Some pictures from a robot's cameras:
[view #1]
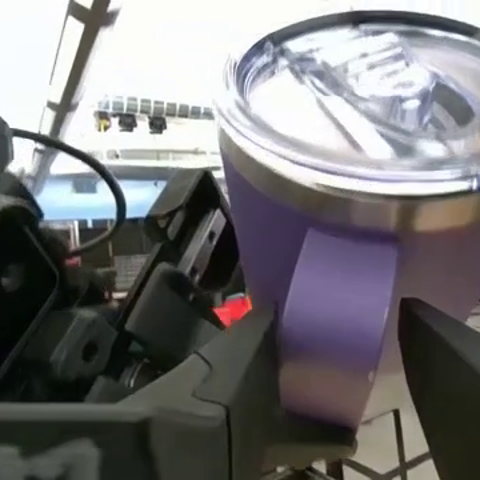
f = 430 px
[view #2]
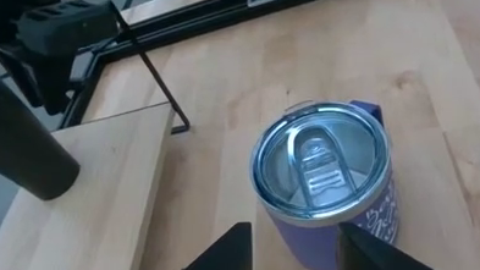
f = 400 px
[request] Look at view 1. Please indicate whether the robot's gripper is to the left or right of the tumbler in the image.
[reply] left
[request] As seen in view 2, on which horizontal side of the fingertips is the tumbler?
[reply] left
